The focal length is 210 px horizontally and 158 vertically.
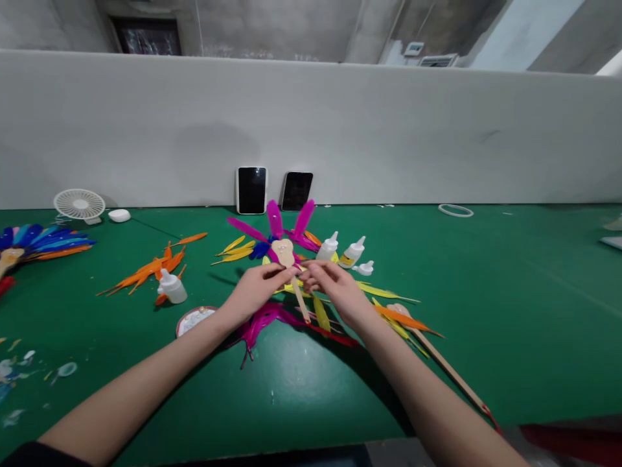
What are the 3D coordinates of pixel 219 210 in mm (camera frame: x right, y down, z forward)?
(-265, -90, 573)

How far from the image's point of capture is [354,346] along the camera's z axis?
1.028 ft

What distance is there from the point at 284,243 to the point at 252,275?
73 millimetres

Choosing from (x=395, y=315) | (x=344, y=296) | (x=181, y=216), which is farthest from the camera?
(x=181, y=216)

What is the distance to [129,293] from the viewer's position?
0.945ft

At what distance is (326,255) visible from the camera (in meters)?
0.418

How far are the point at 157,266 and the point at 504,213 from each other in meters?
1.060

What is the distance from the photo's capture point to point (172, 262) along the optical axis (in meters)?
0.364

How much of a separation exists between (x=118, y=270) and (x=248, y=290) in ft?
0.986

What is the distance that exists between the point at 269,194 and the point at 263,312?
398mm

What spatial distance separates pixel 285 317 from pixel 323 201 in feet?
1.606

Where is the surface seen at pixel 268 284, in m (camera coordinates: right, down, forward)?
(-0.052, 0.085, 0.257)

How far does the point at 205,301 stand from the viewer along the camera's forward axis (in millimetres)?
318

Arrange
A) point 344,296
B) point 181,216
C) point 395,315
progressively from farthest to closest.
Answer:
point 181,216 → point 395,315 → point 344,296

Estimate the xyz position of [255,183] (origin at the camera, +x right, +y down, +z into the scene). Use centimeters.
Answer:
(-14.4, -17.7, 53.8)

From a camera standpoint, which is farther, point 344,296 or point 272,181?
point 272,181

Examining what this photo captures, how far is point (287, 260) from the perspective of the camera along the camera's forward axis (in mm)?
293

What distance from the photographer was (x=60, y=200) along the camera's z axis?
33.4cm

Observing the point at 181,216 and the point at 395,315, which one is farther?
the point at 181,216

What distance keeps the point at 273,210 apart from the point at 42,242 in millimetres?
491

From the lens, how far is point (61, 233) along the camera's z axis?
1.098 ft

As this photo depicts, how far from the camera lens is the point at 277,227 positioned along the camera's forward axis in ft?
0.980

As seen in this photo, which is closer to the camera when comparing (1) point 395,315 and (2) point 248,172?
(1) point 395,315
